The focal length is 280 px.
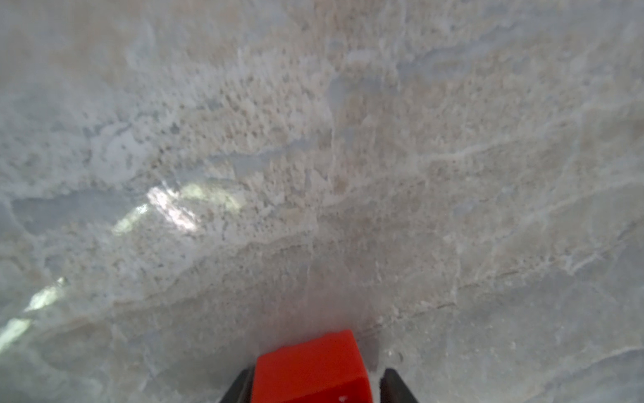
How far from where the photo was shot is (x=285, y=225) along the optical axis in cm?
8.4

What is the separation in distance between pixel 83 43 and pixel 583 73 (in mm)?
137

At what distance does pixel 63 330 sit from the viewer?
81mm

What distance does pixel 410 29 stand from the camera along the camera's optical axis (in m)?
0.08

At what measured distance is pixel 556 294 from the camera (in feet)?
0.33

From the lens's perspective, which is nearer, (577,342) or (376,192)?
(376,192)

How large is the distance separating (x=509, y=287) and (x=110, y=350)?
0.443ft

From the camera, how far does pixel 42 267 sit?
0.08 m

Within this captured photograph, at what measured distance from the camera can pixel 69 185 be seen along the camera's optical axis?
74 mm

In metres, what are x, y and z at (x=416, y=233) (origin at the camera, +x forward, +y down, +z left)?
(0.090, 0.010, -0.030)

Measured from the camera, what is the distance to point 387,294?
93 mm

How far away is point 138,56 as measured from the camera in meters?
0.07

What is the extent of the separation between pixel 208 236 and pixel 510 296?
4.17 inches

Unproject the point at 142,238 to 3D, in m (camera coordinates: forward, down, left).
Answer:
(0.079, 0.010, 0.051)

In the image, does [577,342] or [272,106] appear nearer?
[272,106]

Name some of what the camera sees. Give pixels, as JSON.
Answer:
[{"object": "red lego", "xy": [314, 399]}]
